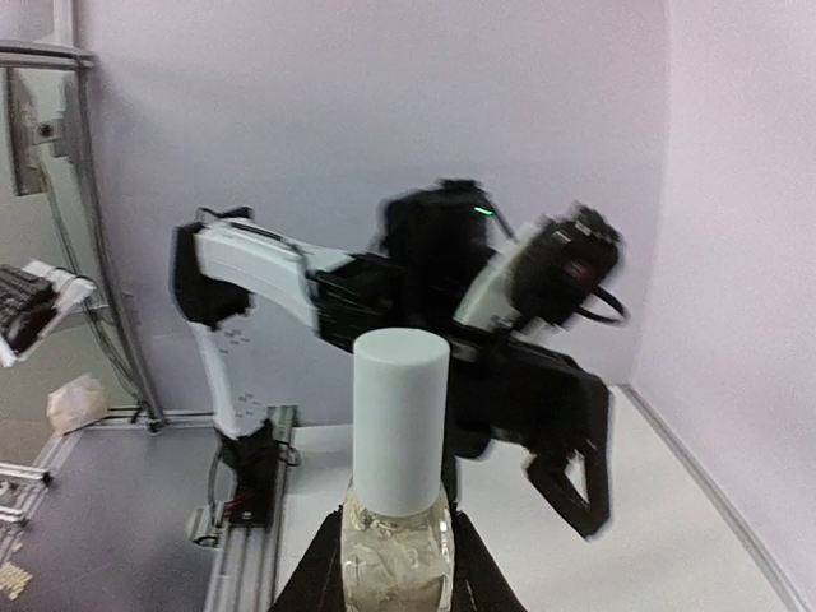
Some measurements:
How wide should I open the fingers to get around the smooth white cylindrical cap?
Roughly 0.016 m

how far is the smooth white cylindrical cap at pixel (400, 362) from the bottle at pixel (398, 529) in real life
Roughly 0.033 m

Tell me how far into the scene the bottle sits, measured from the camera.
Roughly 0.075 m

